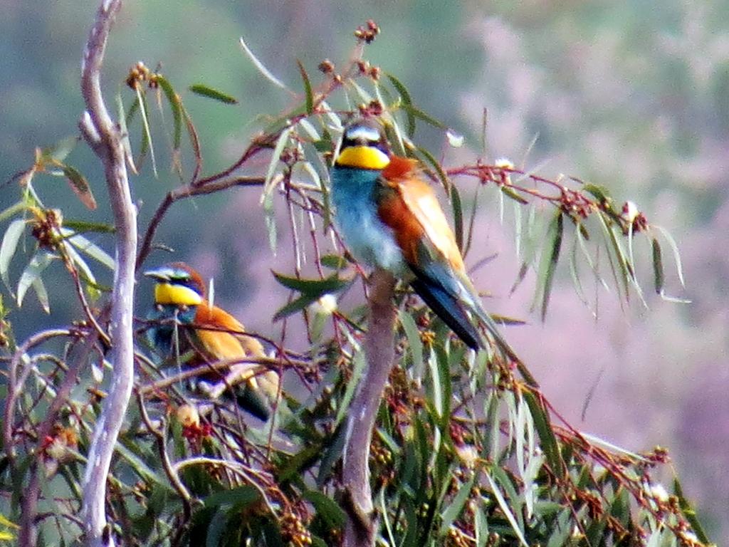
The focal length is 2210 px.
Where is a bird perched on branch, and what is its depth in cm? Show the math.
Position in the image: (403, 230)
Opposite edges: (342, 135), (515, 359)
Size in the image = √((515 - 342)² + (359 - 135)²) = 283 px
Actual size ≈ 21.0 cm
Distance from the camera = focal length · actual size / size in the image = 2210 · 21.0 / 283 = 164.0 cm
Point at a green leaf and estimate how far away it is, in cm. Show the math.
Position in the image: (550, 261)
Opposite edges: (542, 319), (557, 211)
Size in the image = √((557 - 542)² + (319 - 211)²) = 109 px
Actual size ≈ 8.0 cm
Distance from the camera = focal length · actual size / size in the image = 2210 · 8.0 / 109 = 162.2 cm
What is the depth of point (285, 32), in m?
2.299
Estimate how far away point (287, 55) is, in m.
2.280
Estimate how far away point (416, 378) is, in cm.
159.0
